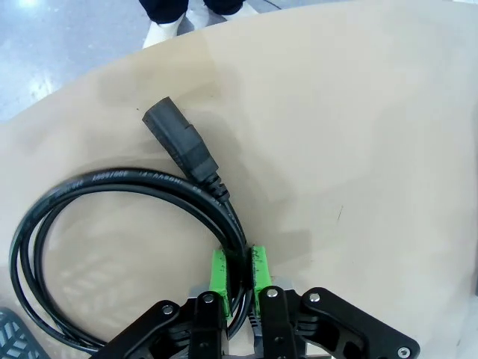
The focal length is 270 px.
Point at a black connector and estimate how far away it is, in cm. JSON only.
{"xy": [178, 136], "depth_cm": 12.5}
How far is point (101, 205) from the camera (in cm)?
14.6
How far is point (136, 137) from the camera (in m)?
0.142
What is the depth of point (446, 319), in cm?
20.8
